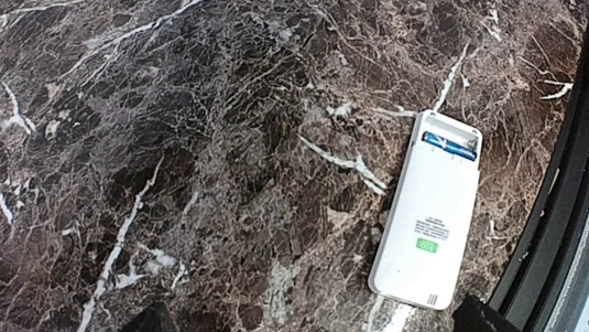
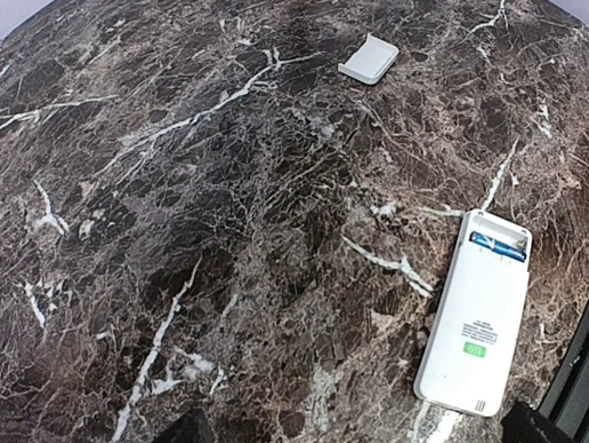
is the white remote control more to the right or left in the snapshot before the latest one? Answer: right
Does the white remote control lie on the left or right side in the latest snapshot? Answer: right
